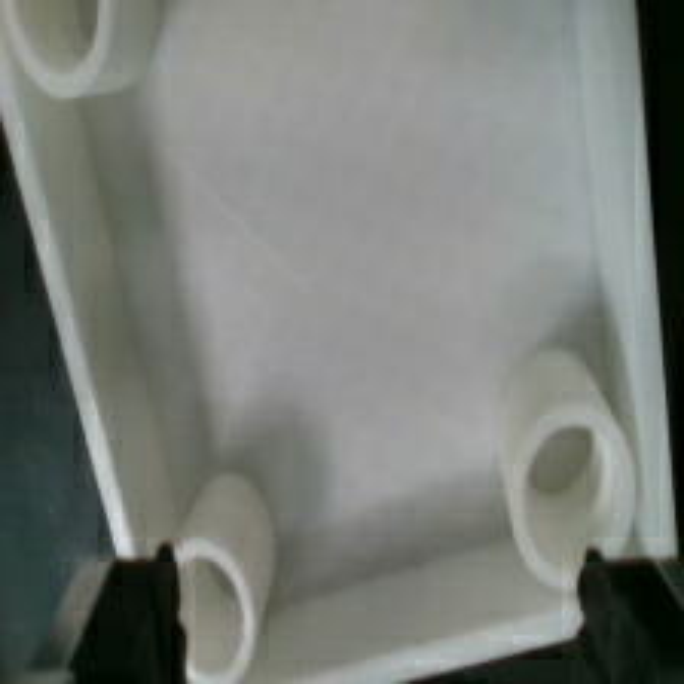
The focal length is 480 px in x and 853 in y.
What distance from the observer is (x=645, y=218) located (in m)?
0.12

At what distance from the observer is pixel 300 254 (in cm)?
15.7

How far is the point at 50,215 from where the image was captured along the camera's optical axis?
0.14 m

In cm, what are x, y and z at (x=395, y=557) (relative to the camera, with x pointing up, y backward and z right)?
(-4.4, -17.0, 1.7)

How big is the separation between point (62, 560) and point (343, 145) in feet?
0.49

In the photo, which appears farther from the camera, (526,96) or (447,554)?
(447,554)

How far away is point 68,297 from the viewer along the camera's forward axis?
142 millimetres

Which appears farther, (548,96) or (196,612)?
(196,612)

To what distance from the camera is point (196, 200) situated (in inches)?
6.26

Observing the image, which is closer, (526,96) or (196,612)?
(526,96)

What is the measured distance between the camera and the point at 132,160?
0.523 ft

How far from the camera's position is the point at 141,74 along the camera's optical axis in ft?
0.51

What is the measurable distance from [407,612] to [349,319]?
0.186 ft

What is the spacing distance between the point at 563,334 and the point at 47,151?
6.21 inches

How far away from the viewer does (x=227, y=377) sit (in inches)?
6.60

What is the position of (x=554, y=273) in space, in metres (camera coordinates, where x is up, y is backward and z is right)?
(0.011, -0.148, 0.064)

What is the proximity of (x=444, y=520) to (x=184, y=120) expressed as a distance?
0.11 m

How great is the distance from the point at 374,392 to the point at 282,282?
0.121 feet

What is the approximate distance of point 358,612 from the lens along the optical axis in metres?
0.16

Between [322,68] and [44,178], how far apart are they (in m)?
0.08

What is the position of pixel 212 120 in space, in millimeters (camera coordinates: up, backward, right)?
(39, -154, -43)
